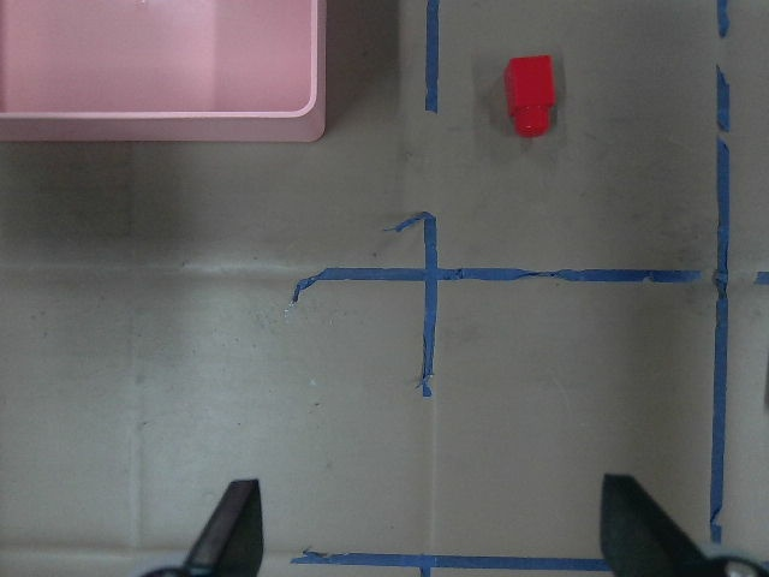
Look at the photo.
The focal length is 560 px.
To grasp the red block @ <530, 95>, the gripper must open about 0.036 m.
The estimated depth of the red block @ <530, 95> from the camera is 0.429 m.
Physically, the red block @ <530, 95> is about 0.060 m in length.
